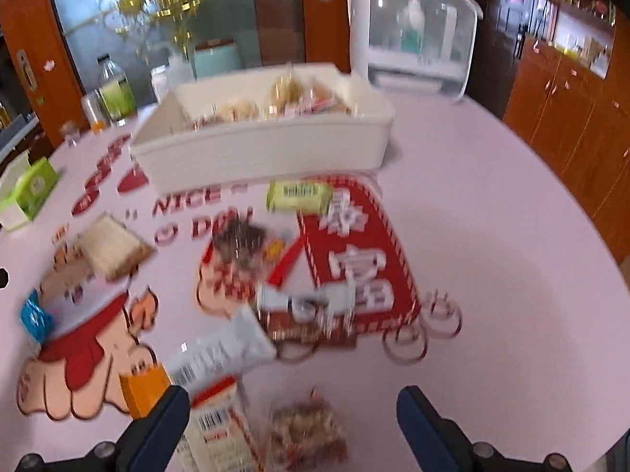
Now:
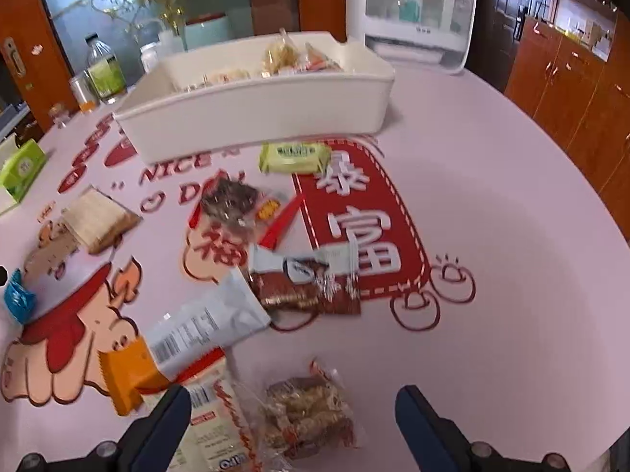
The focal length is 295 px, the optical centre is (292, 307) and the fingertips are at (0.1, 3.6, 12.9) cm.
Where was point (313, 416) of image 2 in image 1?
[312, 436]
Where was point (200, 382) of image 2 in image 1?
[214, 405]
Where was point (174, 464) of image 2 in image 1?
out of view
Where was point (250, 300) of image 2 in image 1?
[259, 335]
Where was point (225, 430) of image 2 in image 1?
[236, 448]
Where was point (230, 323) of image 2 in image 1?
[241, 355]
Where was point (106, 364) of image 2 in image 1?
[127, 387]
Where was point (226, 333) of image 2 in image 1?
[237, 363]
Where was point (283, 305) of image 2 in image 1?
[287, 339]
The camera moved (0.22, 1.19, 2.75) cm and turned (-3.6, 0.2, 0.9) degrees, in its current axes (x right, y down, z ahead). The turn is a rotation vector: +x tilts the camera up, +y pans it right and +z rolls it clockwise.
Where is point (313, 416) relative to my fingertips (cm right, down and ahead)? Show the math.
In image 1: (312, 436)
Lens distortion: small
With the camera's turn undone = (312, 436) rotated by (3.6, -0.2, -0.9) degrees = (312, 414)
Parallax in y = 414 − 416 = -2 px, too small to triangulate
Depth by eye ≈ 14.8 cm
Right of the camera ≈ 1.1 cm
Down from the camera ≈ 5.7 cm
From the fingertips = (right, down, depth) − fingertips = (1.1, 5.7, 14.8) − (0.1, 3.6, 12.9) = (1.0, 2.1, 1.9) cm
Between the fingers? no
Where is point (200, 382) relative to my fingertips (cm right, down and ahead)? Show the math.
In image 1: (214, 405)
Lens distortion: small
With the camera's turn undone = (214, 405) rotated by (3.6, -0.2, -0.9) degrees = (216, 386)
Parallax in x = 216 − 200 = 16 px
Pixels from centre = 216 − 292 = -76 px
Depth = (focal length × move right − pixels from centre × move ahead) ÷ parallax = (295 × 0.22 − (-76) × 2.75) ÷ 16 = (64.9 − (-209)) ÷ 16 = 273.9 ÷ 16 = 17.1 cm
Right of the camera ≈ -5.7 cm
Down from the camera ≈ 4.6 cm
From the fingertips = (right, down, depth) − fingertips = (-5.7, 4.6, 17.1) − (0.1, 3.6, 12.9) = (-5.8, 1.0, 4.2) cm
Between the fingers? no
